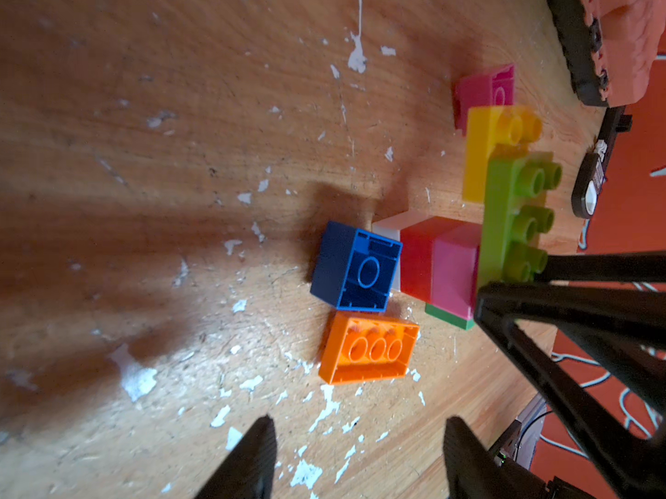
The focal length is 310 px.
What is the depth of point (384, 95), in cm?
14.9
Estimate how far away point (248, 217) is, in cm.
11.5
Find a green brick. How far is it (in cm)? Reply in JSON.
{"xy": [523, 178], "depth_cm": 10.9}
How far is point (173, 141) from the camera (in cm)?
9.3
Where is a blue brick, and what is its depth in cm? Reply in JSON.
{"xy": [357, 261], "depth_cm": 13.0}
